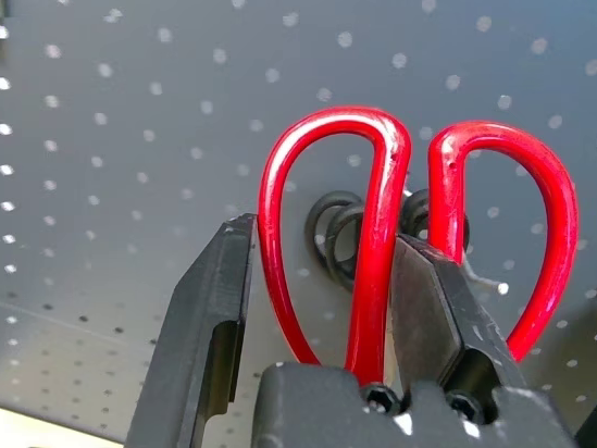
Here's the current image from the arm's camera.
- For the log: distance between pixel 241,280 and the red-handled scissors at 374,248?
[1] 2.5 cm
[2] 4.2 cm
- [2] 4.2 cm
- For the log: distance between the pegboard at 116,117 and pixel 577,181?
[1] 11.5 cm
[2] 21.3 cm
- [2] 21.3 cm
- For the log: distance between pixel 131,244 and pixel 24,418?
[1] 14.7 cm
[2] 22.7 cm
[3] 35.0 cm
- [2] 22.7 cm
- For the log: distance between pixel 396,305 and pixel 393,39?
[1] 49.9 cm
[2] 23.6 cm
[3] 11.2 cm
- [3] 11.2 cm
